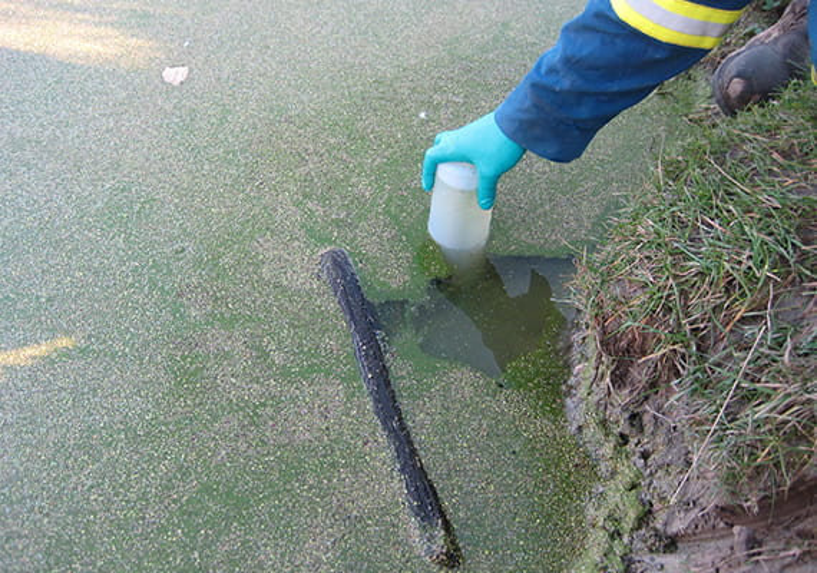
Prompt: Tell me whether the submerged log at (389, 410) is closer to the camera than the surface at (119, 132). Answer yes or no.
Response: yes

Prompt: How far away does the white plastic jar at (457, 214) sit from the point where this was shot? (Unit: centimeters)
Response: Looks like 133.2 cm.

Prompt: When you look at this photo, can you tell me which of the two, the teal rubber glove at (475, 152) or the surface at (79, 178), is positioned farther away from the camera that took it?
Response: The surface at (79, 178), it's more distant.

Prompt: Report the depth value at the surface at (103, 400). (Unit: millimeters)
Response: Estimated at 1193 mm.

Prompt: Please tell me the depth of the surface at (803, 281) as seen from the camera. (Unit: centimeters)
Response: It's 104.3 cm away.

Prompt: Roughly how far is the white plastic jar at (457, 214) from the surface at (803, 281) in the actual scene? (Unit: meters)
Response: Just about 0.479 m.

